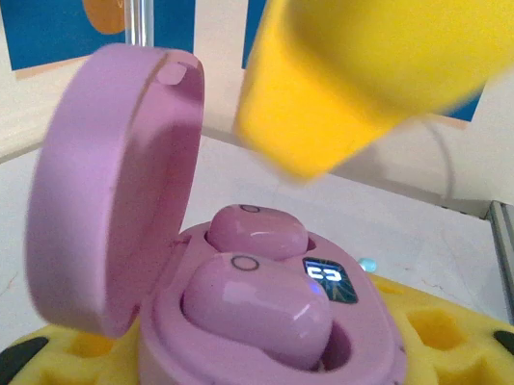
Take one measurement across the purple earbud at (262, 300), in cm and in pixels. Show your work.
Actual span: about 1.2 cm
Edges: (245, 342), (278, 263)
Apparent span = sqrt((278 - 245)^2 + (342 - 263)^2) = 86 px
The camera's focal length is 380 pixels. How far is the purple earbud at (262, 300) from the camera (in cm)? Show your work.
Distance from the camera = focal length * actual span / apparent span = 380 * 1.2 / 86 = 5.3 cm
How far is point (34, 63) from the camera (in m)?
0.603
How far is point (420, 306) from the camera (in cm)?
7.0
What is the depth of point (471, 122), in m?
0.617
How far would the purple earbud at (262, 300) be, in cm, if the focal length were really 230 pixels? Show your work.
Distance from the camera = focal length * actual span / apparent span = 230 * 1.2 / 86 = 3.2 cm
